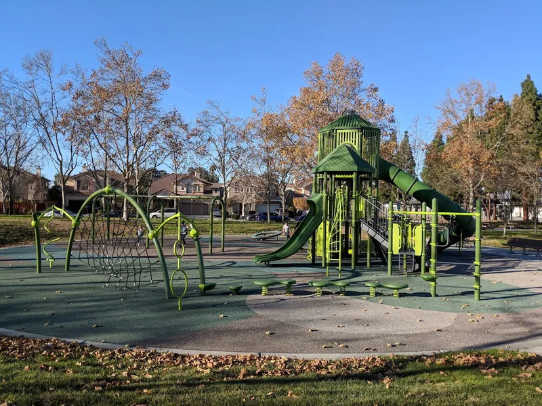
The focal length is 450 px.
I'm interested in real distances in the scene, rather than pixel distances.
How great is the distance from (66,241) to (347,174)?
17.4 m

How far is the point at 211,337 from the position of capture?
696 centimetres

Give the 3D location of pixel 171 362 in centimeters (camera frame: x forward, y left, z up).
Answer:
(570, 127, -203)

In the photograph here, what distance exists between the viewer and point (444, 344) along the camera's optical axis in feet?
22.3

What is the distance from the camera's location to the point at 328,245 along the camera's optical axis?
15500 mm

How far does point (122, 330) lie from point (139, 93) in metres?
22.9

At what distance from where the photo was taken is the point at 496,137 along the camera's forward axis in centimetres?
4494

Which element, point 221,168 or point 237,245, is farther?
point 221,168

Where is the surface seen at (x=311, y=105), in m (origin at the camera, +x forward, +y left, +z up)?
(28.73, -2.63, 6.28)

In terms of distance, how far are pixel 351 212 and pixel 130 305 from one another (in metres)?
9.66

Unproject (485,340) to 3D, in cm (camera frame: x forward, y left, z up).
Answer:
(702, -336, -216)

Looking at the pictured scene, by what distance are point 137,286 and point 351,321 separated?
585cm

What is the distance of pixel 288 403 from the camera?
437 cm

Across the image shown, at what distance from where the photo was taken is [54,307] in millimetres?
9000

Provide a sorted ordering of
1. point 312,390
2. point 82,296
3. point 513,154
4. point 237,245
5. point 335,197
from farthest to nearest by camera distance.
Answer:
point 513,154, point 237,245, point 335,197, point 82,296, point 312,390

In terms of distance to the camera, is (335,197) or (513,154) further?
(513,154)

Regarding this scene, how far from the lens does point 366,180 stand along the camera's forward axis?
1747cm

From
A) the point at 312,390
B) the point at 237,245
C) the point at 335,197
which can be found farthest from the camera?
the point at 237,245

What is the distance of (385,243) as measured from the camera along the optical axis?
46.8ft

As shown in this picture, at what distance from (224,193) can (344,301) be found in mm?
44195

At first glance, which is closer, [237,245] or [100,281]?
[100,281]

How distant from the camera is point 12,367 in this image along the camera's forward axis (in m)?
5.18

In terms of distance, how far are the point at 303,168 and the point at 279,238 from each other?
7248 mm
